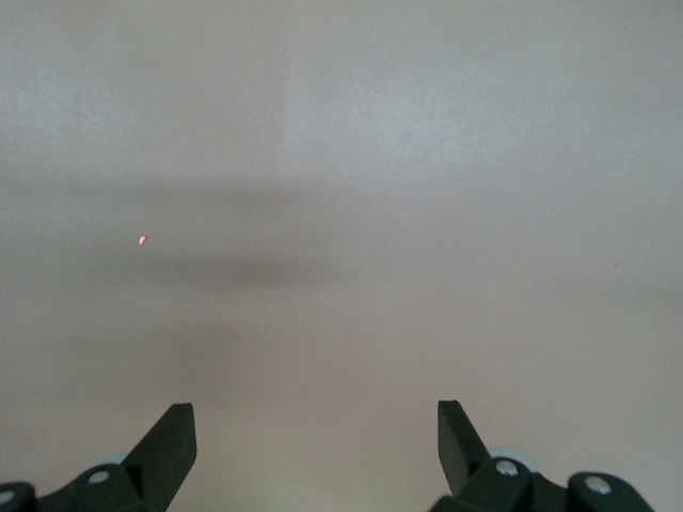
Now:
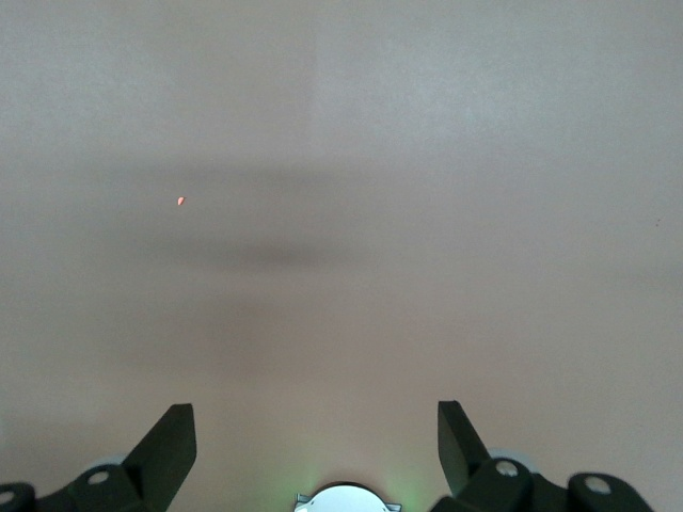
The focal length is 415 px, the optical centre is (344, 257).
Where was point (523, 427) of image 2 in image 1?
hidden
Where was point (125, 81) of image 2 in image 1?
[85, 115]
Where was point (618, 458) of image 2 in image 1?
hidden
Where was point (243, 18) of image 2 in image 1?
[209, 49]
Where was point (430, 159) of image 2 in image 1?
[406, 187]
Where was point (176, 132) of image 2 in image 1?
[142, 167]
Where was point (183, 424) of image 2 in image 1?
on the gripper
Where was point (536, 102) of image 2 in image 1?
[508, 128]
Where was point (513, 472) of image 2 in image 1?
on the gripper
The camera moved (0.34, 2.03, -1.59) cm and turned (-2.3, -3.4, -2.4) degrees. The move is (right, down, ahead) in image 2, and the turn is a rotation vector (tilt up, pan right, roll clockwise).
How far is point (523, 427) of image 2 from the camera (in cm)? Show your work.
Match in image 1: hidden, so can't triangulate
Estimated depth ≈ 65.1 cm
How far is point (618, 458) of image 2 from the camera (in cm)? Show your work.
Match in image 1: hidden, so can't triangulate
Estimated depth ≈ 65.8 cm
